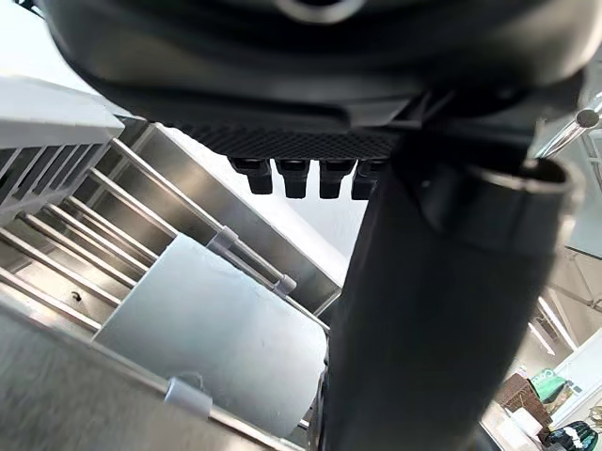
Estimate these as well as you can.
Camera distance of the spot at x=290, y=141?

approximately 7 centimetres

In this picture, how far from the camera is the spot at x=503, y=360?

approximately 5 centimetres

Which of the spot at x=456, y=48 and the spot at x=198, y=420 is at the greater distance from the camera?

the spot at x=198, y=420

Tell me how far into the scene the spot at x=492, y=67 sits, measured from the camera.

approximately 4 centimetres

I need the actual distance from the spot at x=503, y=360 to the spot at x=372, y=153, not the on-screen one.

approximately 5 centimetres

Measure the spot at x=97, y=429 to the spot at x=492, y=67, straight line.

approximately 15 centimetres

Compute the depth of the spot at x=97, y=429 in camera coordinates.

approximately 9 centimetres

